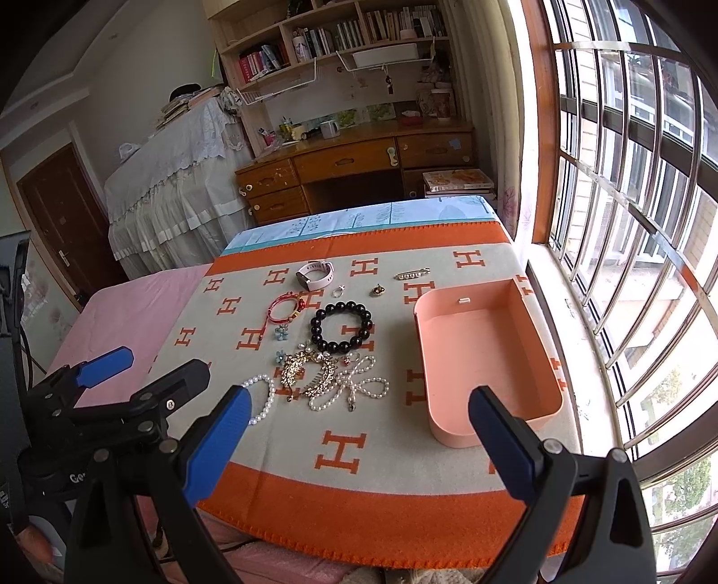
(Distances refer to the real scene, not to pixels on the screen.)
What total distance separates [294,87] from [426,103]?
718 mm

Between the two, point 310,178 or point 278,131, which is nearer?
point 310,178

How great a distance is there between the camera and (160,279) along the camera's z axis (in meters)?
0.98

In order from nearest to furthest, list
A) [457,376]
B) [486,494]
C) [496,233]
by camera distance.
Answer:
[486,494] < [457,376] < [496,233]

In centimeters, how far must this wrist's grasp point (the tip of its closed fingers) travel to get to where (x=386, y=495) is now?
16.6

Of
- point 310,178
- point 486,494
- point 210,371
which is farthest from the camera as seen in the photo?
point 310,178

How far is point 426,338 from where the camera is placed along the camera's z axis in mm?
329

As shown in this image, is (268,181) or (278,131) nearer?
(268,181)

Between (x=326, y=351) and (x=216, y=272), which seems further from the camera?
(x=216, y=272)

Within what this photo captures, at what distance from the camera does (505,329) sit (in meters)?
0.31

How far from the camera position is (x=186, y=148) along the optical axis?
1.17 metres

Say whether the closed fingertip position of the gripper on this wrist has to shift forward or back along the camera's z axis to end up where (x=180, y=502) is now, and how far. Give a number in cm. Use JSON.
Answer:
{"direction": "back", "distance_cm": 8.6}

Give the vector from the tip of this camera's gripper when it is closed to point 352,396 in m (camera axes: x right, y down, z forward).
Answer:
(-0.009, 0.061, 0.168)

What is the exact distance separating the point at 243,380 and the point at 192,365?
0.798ft

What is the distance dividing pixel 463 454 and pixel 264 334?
32.4cm

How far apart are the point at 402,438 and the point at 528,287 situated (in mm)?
276

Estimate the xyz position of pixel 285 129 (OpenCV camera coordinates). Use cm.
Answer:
(-46.4, -112.4, 140.2)

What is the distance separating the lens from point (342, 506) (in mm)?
215

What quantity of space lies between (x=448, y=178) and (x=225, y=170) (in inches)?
46.41

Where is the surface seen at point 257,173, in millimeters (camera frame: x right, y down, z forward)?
(-526, -696, 1216)

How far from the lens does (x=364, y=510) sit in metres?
0.21

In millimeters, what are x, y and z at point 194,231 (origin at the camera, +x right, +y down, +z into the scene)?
(-998, -473, 1398)

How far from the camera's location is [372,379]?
309 millimetres

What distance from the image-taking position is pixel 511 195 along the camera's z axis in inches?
26.79

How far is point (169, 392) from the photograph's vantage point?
4.20 inches

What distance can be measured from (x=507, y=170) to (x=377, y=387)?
725mm

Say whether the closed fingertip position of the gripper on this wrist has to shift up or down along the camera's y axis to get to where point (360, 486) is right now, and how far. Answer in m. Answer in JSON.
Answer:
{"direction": "down", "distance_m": 0.135}
